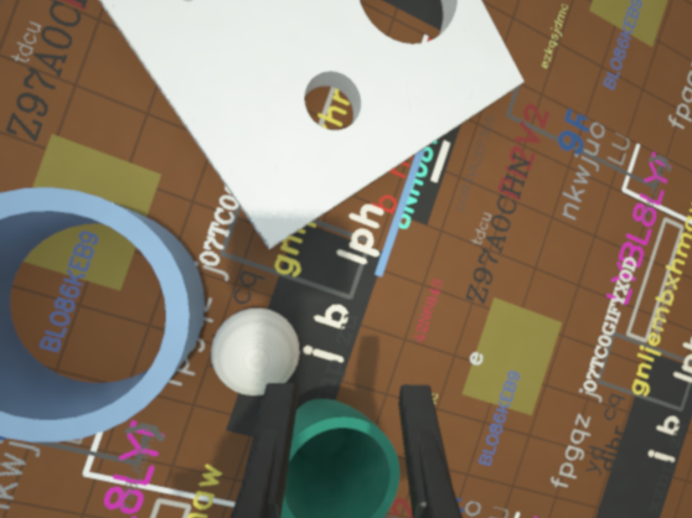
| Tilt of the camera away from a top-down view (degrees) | 12° |
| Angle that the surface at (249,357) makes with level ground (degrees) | 9° |
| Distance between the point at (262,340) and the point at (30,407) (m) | 0.09 m |
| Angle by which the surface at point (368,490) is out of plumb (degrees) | 6° |
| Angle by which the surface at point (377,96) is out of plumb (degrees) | 90° |
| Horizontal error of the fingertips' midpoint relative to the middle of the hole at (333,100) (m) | 0.12 m |
